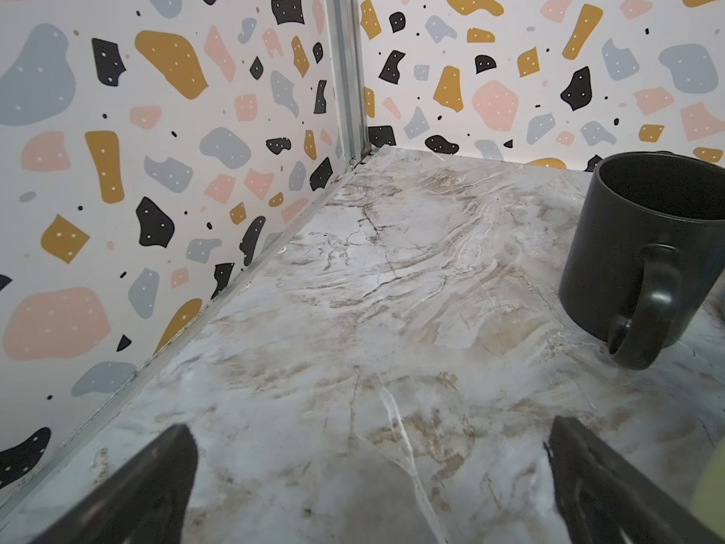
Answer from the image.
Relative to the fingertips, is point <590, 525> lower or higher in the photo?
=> In the photo, point <590, 525> appears lower than the fingertips.
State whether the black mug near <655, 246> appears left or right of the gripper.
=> Hmm, right.
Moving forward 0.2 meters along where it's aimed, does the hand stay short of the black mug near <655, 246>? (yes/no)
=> No.
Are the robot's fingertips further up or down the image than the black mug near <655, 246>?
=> The robot's fingertips are further down in the image.
